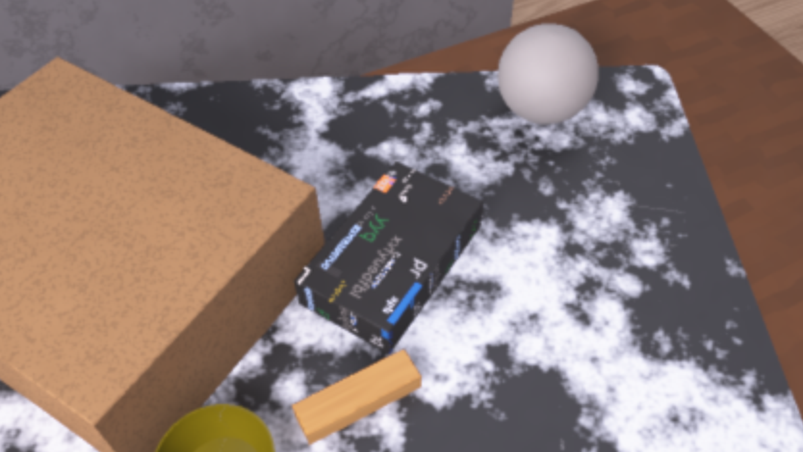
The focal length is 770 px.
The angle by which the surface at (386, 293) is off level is 0°.
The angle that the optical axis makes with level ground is 53°.
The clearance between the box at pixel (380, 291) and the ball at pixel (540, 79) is 80 millimetres.
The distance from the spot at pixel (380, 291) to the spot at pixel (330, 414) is 71 millimetres.
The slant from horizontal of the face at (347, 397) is 0°.
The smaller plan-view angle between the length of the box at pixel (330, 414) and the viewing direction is 62°.
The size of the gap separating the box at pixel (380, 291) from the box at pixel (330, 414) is 7 millimetres.
